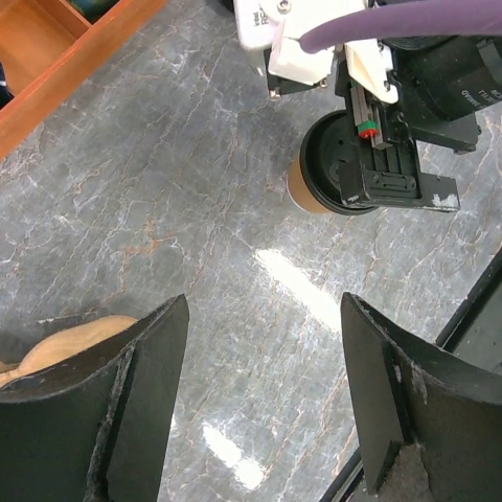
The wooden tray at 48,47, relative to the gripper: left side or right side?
Left.
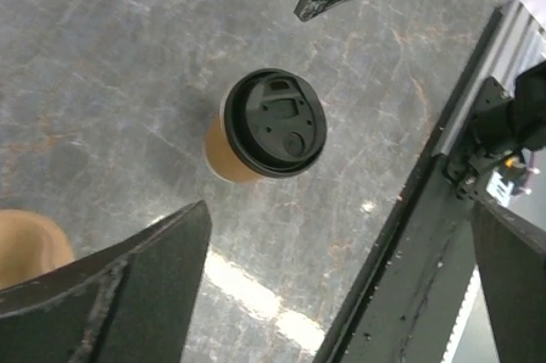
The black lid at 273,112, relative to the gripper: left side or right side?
Left.
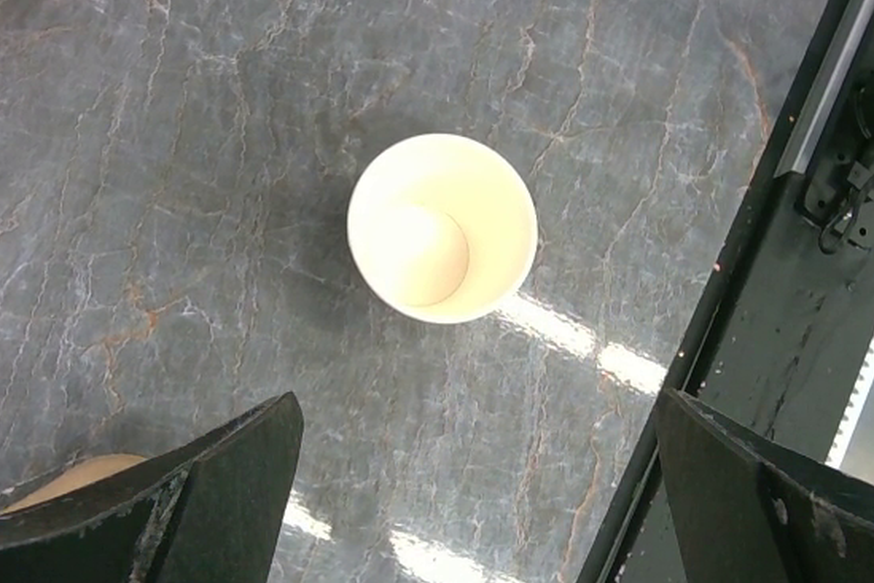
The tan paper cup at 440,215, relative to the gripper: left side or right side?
Left.
